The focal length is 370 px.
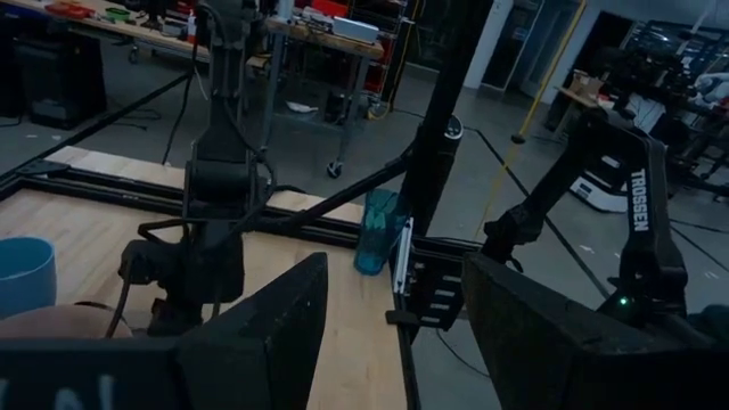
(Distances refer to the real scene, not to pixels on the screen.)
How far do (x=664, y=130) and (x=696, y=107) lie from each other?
1.079 feet

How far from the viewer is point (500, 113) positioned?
18.879ft

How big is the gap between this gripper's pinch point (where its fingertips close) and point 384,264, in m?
0.69

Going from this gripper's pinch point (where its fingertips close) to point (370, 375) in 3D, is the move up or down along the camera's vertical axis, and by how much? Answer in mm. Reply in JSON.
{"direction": "down", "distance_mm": 234}

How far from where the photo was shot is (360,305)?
0.68 meters

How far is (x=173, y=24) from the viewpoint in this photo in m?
2.67

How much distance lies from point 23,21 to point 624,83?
5.17 m

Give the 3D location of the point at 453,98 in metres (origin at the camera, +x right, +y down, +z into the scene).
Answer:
(0.150, -0.190, 0.637)

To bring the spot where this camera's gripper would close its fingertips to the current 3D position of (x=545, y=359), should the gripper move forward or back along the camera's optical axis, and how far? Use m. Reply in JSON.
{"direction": "back", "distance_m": 0.043}

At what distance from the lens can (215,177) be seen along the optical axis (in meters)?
0.42

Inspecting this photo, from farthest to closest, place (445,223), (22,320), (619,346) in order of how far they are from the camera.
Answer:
(445,223), (22,320), (619,346)

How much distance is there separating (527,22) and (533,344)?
688.3cm

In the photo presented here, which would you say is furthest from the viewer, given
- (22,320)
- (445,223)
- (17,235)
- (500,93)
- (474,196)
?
(500,93)

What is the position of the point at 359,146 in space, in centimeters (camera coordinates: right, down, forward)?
(-7.4, -60.9, 362.0)

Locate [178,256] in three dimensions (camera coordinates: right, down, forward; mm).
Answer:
(-235, 60, 457)

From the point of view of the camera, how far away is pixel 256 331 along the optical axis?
62 millimetres

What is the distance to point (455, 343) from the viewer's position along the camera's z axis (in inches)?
73.53

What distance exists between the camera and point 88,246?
625 mm

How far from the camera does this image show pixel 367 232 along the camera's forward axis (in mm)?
739

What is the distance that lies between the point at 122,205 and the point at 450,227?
7.698 ft

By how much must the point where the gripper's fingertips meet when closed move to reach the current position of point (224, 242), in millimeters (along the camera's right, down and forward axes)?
(-174, 20, 317)

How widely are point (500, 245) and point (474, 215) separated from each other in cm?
229.4

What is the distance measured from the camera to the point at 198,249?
0.42 m

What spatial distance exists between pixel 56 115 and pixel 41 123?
139mm

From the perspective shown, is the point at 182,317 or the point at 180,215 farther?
the point at 180,215

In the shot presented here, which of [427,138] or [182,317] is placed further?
[427,138]
